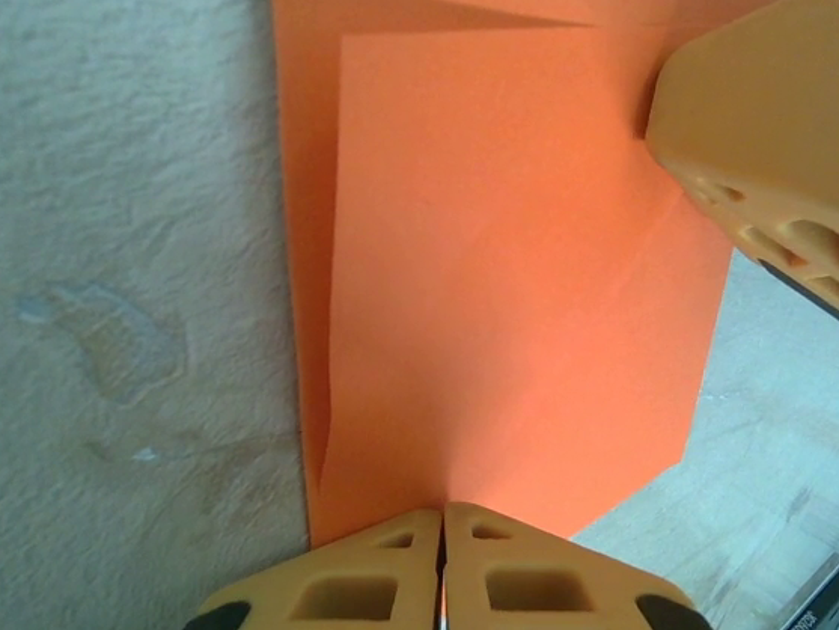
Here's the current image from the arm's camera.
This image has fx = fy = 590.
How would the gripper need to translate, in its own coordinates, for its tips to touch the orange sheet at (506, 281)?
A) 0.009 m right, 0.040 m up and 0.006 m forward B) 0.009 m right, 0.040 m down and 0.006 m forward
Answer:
A)
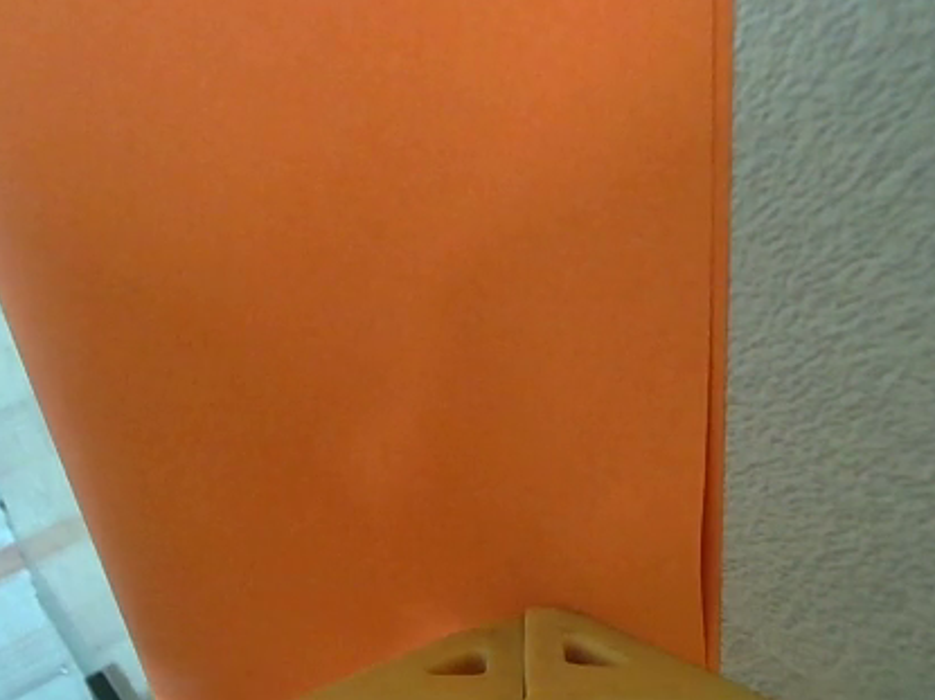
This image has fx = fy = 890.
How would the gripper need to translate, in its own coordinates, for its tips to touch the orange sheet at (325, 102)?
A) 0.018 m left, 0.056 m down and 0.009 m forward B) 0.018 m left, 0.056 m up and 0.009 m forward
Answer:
B)
